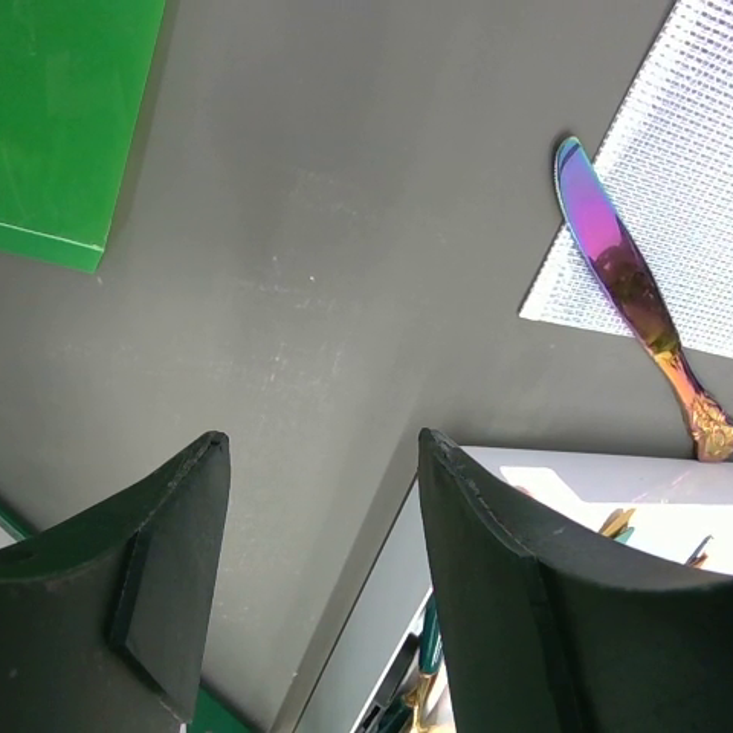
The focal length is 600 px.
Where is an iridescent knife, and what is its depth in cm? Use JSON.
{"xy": [631, 292], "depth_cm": 23.6}
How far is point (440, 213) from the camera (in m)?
0.20
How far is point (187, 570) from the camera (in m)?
0.10
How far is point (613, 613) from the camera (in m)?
0.05
